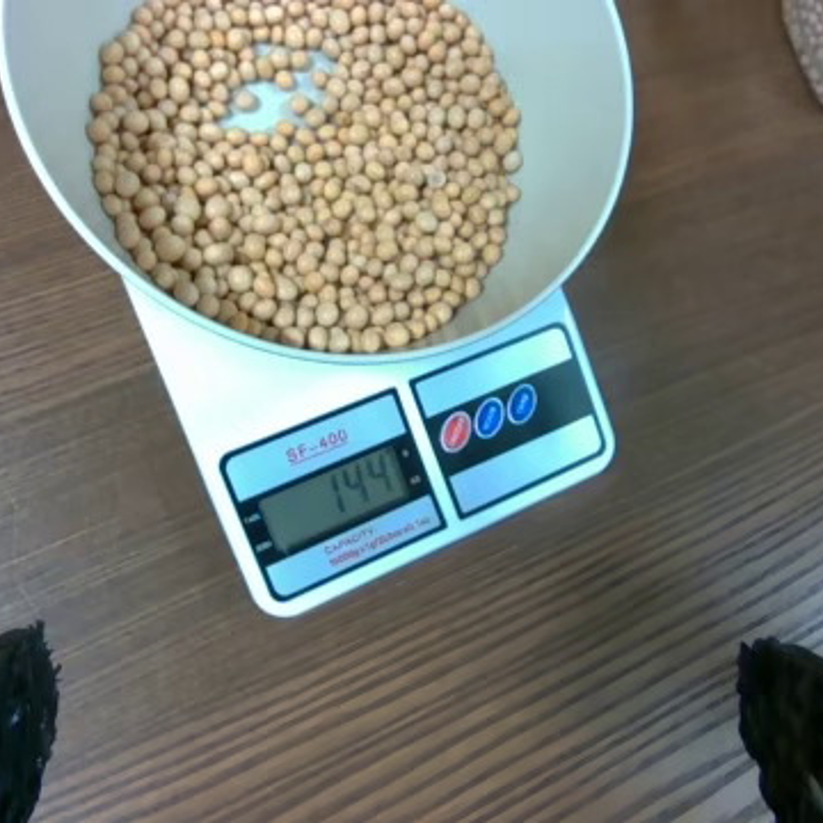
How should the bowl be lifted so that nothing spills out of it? Keep it level and lift slowly.
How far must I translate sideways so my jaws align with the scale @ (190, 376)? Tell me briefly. Estimate: 0.076 m to the left.
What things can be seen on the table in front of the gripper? A bowl of beans and a kitchen scale.
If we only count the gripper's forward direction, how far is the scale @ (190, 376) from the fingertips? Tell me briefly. 0.160 m ahead.
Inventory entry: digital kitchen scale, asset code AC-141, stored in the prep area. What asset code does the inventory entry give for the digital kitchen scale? The asset code is AC-141.
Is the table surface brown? Yes, it is brown.
